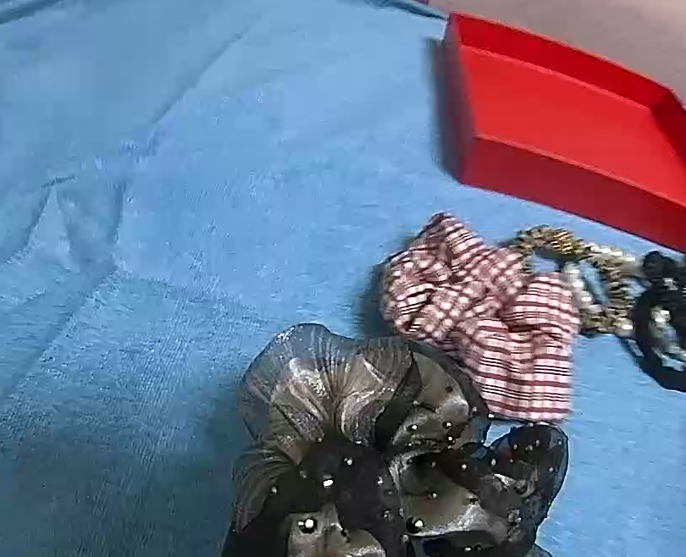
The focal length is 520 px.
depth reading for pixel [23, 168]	10 inches
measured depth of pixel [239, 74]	14 inches
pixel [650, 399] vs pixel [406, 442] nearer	pixel [406, 442]
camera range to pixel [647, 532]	6 inches
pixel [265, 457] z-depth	4 inches
